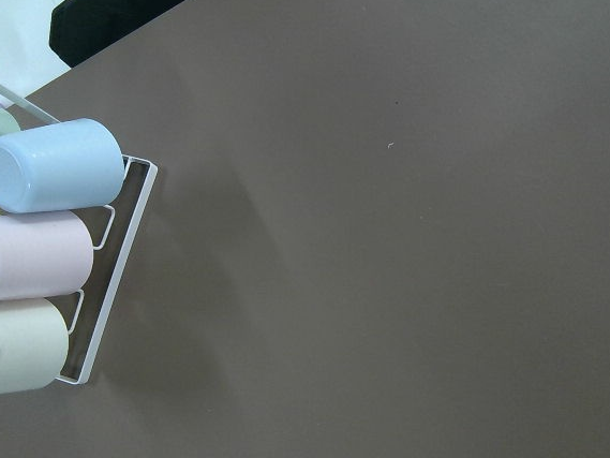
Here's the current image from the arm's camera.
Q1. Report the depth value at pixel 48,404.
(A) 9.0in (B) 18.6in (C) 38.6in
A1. B

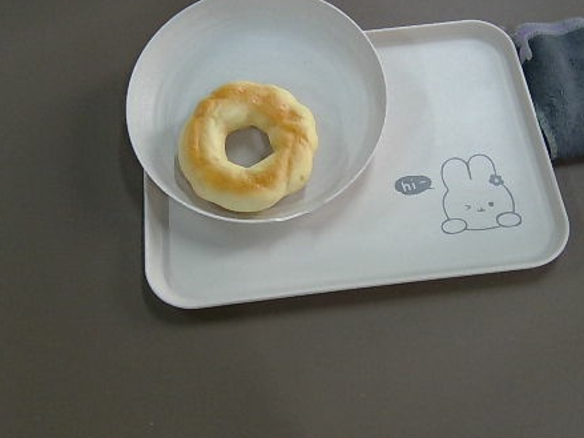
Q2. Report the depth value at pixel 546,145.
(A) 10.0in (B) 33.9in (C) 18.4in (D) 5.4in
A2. C

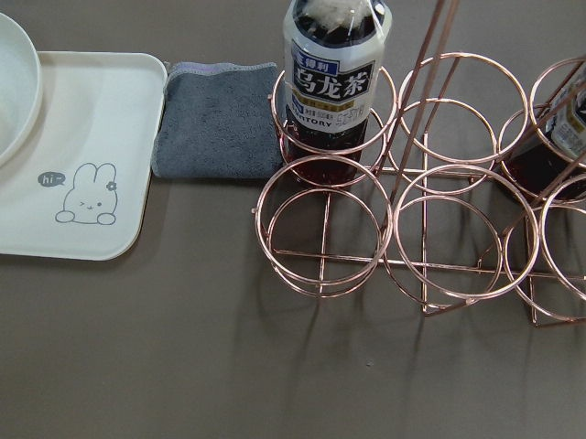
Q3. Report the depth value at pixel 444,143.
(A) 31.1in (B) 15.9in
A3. B

